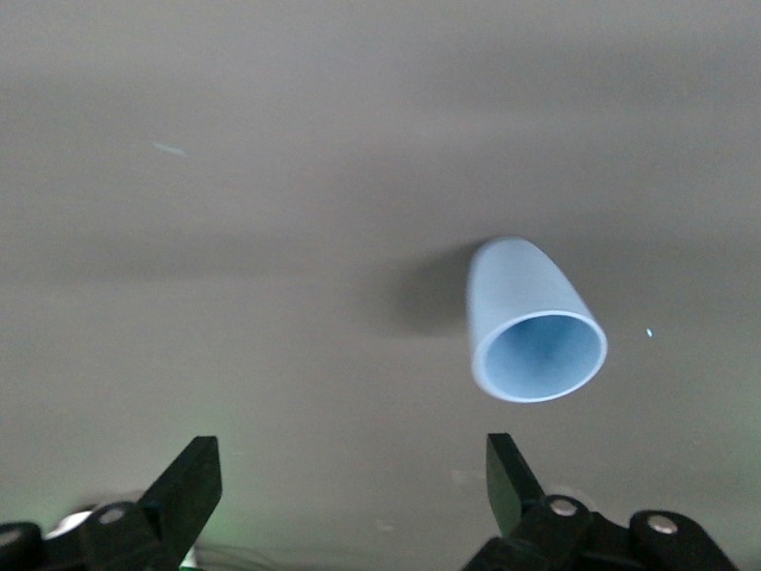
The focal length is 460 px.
(1) Along the line the hand is pointing, how far ahead of the fingertips does the cup lie (inches)? Answer in a sentence.
Solution: Along the tool axis, the cup sits beyond the tool tip by 4.0 in.
(2) Relative to the claw's center line in the wrist camera, how far up or down is the cup (inches)? Answer in a sentence.
Solution: The up/down move of the end effector in its own frame that lines it up with the cup is 1.6 in up.
(3) Gripper needs to go left or right to reach the cup? Answer in a sentence.
Solution: To grasp the cup, the jaws have to slide right.
